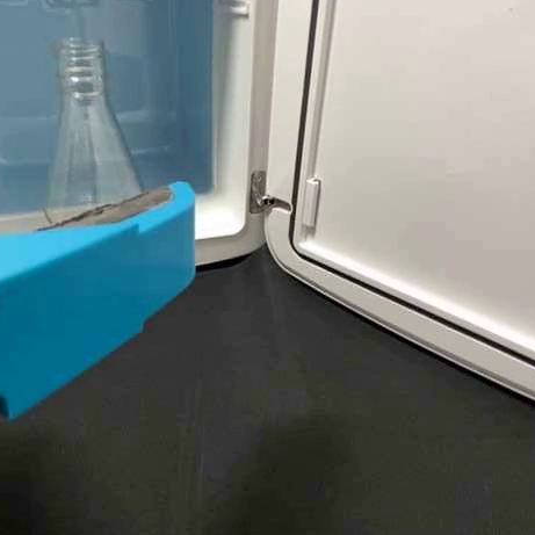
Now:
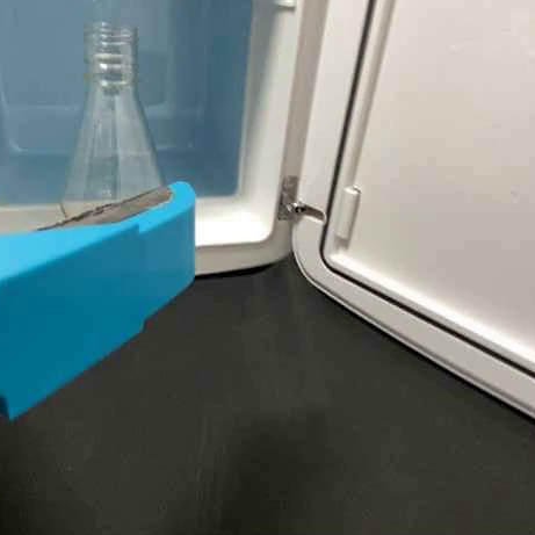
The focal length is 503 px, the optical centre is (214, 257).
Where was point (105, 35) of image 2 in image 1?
[74, 50]
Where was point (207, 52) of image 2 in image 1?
[177, 58]
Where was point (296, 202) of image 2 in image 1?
[265, 195]
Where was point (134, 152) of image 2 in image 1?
[110, 158]
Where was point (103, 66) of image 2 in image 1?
[75, 79]
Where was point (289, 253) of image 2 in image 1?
[262, 244]
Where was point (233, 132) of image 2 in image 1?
[205, 133]
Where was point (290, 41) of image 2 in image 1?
[247, 45]
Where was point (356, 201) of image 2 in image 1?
[318, 190]
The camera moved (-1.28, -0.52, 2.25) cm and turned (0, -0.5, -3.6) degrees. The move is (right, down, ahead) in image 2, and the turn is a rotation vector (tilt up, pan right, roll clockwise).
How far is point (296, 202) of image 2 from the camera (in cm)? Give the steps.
In image 1: (265, 195)
Lens distortion: small
Corrected for the turn = (265, 195) rotated by (0, 0.5, 3.6) degrees = (273, 198)
Parallax in x = 273 - 296 = -23 px
Pixels from centre = 273 - 214 = 59 px
Depth = (focal length * move right - pixels from centre * move ahead) / parallax = (503 * (-1.28) - 59 * 2.25) / (-23) = (-643.84 - 132.75) / (-23) = -776.59 / (-23) = 33.8 cm
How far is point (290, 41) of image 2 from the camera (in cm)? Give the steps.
In image 1: (247, 45)
Lens distortion: small
Corrected for the turn = (247, 45) rotated by (0, 0.5, 3.6) degrees = (265, 47)
Parallax in x = 265 - 290 = -25 px
Pixels from centre = 265 - 214 = 51 px
Depth = (focal length * move right - pixels from centre * move ahead) / parallax = (503 * (-1.28) - 51 * 2.25) / (-25) = (-643.84 - 114.75) / (-25) = -758.59 / (-25) = 30.3 cm
